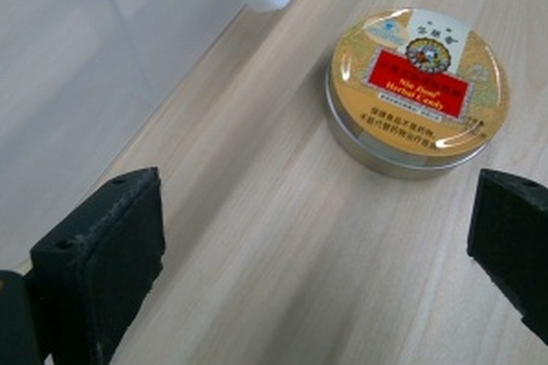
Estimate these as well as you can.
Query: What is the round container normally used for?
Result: Holding herbal candy
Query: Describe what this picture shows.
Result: A round gold tin of herbal candy with a red label sits on a light wood-grain surface, with the black jaws of an open gripper at the left and right edges.
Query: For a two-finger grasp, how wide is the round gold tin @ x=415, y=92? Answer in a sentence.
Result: I'd say 0.070 meters.
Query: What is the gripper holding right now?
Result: Nothing
